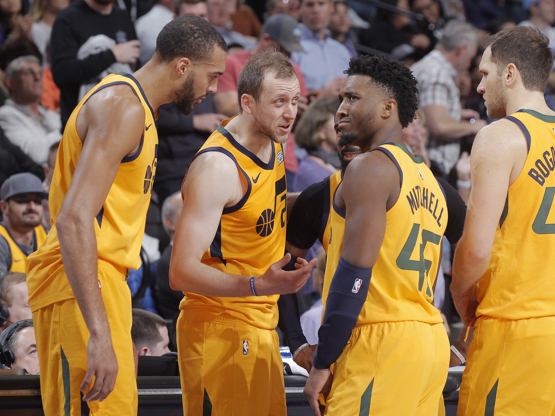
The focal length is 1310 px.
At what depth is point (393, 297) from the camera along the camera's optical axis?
16.7 ft

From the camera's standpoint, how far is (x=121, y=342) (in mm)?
5268

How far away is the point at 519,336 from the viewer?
5310 millimetres

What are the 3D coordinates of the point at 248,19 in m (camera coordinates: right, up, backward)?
(-0.43, 2.74, -19.00)

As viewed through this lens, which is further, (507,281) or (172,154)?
(172,154)

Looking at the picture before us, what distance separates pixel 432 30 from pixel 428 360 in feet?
56.0

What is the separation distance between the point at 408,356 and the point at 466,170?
25.7ft

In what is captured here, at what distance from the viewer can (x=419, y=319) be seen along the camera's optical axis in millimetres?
5122

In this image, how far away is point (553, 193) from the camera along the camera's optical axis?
5.40 meters

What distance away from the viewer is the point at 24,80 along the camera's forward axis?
1397 cm

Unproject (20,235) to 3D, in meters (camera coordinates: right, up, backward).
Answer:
(-2.19, -0.24, -11.17)

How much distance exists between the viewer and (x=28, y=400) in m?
6.34

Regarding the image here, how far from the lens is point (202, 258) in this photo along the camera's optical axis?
614cm

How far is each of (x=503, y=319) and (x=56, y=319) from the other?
183 cm

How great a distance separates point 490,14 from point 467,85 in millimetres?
7494

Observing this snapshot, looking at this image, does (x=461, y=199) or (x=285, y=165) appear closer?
(x=461, y=199)

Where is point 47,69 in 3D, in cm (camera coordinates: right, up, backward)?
(-283, 171, -1614)

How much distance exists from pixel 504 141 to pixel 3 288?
4.49 metres

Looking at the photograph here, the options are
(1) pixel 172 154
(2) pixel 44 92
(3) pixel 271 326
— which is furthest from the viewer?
(2) pixel 44 92

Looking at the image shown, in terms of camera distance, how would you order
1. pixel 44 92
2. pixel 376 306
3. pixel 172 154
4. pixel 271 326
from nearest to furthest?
pixel 376 306 → pixel 271 326 → pixel 172 154 → pixel 44 92

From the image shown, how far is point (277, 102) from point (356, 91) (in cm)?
80

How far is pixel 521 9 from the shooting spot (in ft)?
80.5

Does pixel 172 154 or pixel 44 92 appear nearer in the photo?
pixel 172 154
